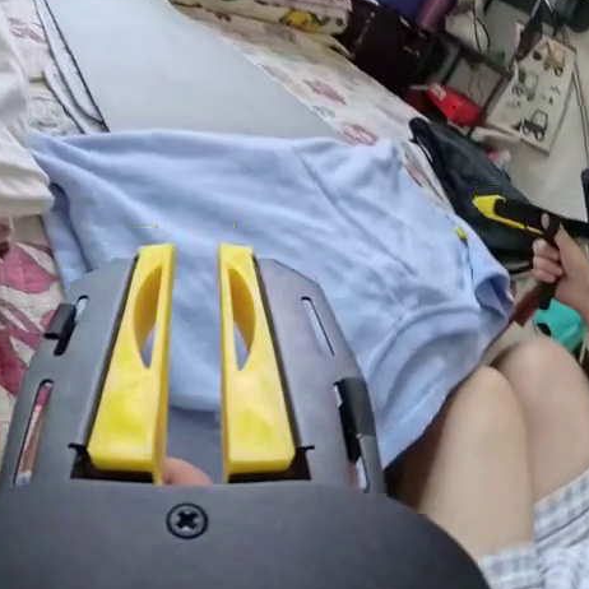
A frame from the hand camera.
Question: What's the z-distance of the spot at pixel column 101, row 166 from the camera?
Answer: About 30.2 centimeters

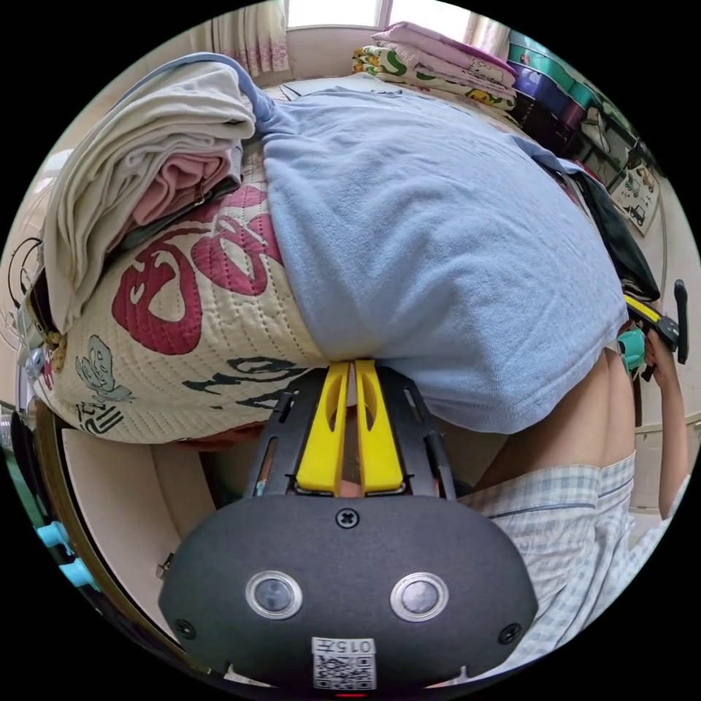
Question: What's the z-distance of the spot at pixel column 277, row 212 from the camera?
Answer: About 12.3 centimeters

